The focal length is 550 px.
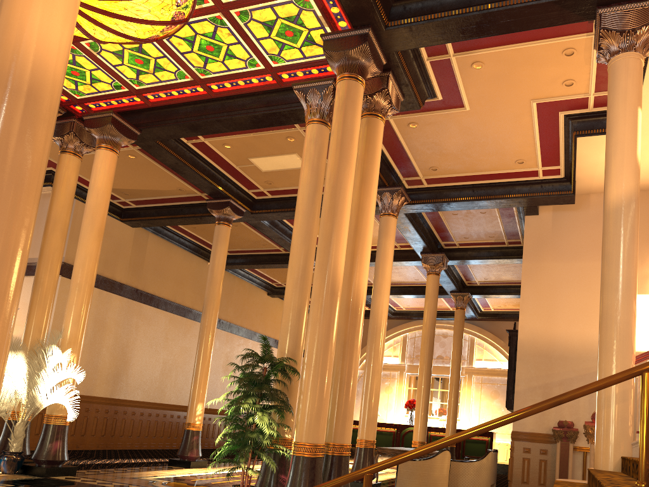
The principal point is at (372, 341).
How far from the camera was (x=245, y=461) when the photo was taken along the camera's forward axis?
6.20 meters

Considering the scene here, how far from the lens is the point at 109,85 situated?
8.83m

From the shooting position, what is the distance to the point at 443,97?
8.41 meters

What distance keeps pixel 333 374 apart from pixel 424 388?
7.53 meters

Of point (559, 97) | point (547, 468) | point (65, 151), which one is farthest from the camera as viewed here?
point (547, 468)

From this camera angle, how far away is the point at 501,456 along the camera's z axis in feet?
71.1

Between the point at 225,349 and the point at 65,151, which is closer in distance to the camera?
the point at 65,151

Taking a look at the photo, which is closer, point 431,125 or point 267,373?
point 267,373

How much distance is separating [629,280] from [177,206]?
447 inches

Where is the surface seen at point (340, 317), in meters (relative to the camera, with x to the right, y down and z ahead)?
(-0.37, -0.32, 7.16)

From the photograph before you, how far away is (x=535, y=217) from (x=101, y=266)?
1056 cm

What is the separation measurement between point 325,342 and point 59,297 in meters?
9.43

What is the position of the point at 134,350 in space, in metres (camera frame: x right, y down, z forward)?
(-6.39, 0.25, 15.11)

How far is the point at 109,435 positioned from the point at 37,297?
630 centimetres

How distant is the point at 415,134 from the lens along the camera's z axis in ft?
31.3

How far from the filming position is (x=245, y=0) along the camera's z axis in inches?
266

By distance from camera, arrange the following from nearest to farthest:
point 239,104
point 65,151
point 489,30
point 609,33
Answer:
point 609,33
point 489,30
point 239,104
point 65,151

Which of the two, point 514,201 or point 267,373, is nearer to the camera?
point 267,373

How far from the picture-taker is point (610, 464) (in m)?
5.33

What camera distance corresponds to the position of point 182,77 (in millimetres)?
8449

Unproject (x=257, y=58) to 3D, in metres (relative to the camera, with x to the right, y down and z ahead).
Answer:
(-1.61, -4.00, 7.77)

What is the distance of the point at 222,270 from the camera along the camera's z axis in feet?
40.3

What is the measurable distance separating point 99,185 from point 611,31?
7.77 meters
